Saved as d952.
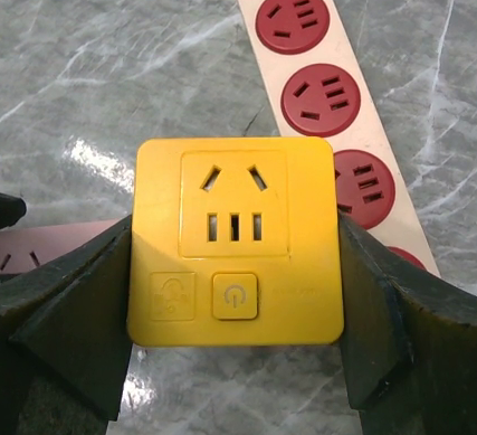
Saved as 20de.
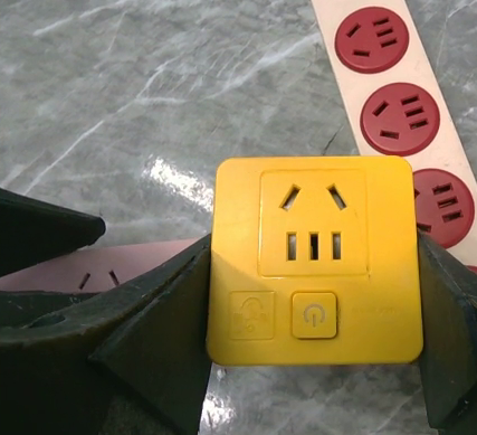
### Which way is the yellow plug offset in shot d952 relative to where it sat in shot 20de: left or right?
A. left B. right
A.

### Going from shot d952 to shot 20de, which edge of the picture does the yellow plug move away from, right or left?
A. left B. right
A.

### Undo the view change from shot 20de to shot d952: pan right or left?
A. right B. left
B.

